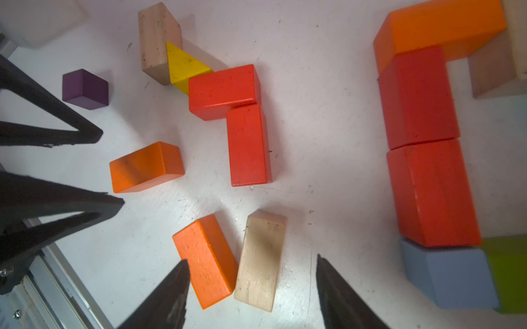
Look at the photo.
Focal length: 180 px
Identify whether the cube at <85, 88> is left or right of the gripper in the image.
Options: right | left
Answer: left
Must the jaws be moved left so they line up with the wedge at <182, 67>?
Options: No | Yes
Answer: Yes
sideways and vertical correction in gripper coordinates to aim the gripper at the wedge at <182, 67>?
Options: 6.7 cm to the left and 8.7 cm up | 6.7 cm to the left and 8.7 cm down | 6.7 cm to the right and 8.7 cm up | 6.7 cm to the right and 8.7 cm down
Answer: 6.7 cm to the left and 8.7 cm up
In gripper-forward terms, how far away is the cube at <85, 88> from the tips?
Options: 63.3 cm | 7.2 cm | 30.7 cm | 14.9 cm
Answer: 14.9 cm
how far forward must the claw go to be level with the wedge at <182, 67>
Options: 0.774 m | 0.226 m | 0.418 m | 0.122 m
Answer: 0.122 m
